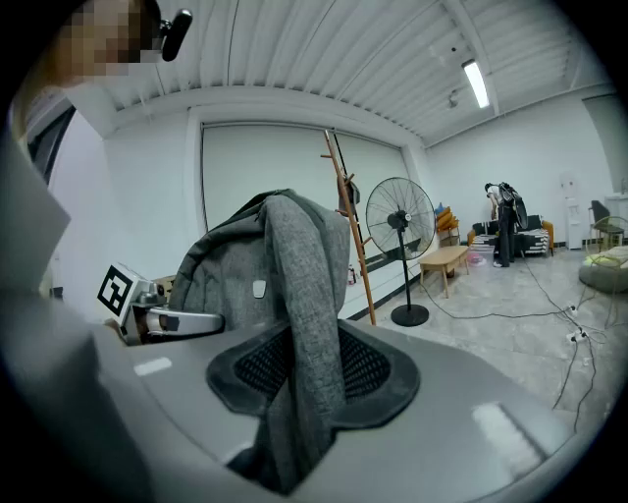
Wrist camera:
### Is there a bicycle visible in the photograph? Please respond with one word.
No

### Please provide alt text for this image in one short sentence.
Fisheye view of a room with a grey fabric item in front of a coat stand and a pedestal fan.

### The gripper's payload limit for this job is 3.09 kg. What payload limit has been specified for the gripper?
3.09 kg

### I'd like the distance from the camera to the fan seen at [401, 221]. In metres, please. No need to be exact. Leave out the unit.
1.3

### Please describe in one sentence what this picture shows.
A wide-angle view of a white-walled room shows a grey fabric item in the foreground, a wooden coat stand and a black pedestal fan behind it, and a person standing near a sofa in the background.

